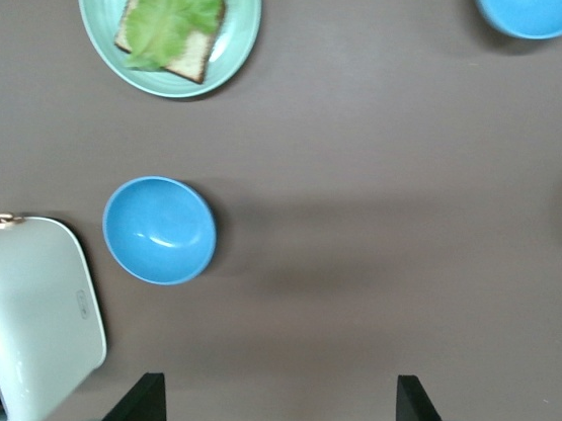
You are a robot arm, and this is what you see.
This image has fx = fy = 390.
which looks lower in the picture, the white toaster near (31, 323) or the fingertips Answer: The fingertips
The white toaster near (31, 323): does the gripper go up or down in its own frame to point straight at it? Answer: Down
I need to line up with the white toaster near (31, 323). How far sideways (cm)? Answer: Left by 28.8cm
